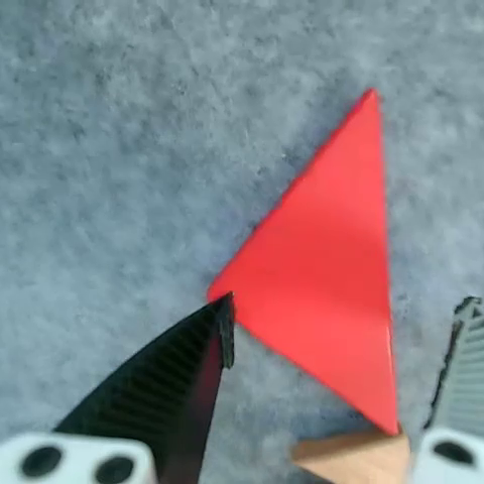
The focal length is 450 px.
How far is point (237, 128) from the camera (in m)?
0.114
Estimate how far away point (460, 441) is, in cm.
7.4
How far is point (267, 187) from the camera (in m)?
0.118
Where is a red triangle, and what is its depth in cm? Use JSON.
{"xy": [307, 281], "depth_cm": 11.8}
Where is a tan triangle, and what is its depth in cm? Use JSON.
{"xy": [365, 458], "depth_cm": 13.0}
